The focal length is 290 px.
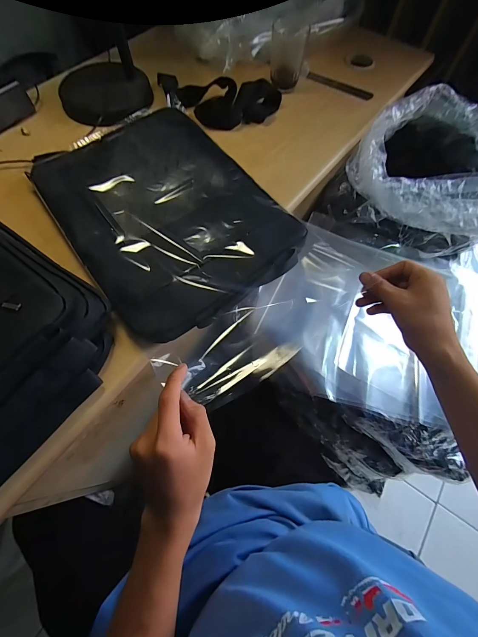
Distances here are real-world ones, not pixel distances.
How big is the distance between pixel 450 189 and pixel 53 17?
123.6cm

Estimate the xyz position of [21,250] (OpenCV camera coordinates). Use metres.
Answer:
(-0.254, -0.079, 0.339)

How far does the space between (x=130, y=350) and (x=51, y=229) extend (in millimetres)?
231

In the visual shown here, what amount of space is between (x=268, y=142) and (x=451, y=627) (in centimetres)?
61.8

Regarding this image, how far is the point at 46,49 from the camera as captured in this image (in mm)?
941

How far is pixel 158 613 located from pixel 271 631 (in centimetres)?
10.8

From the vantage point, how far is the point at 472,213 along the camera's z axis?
1.671ft

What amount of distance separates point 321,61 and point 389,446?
834 millimetres

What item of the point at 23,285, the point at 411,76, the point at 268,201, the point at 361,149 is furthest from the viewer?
the point at 411,76

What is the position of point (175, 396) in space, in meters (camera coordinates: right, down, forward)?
(-0.059, 0.072, 0.268)

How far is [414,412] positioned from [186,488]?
1.273 feet

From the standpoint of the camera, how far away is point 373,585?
210mm

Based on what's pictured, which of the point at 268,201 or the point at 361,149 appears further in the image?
the point at 361,149

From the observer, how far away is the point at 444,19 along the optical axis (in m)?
0.803

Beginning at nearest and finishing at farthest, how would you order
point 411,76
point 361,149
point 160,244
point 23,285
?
point 23,285 → point 160,244 → point 361,149 → point 411,76

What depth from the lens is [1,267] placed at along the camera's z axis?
11.91 inches

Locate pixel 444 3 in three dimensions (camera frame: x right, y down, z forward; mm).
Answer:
(558, -857, 786)

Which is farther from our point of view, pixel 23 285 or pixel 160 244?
pixel 160 244

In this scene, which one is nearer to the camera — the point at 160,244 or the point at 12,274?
the point at 12,274

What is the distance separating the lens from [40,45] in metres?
0.924

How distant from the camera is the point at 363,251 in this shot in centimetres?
59.1

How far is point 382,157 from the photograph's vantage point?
0.521 m

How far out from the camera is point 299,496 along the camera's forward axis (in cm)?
39.6
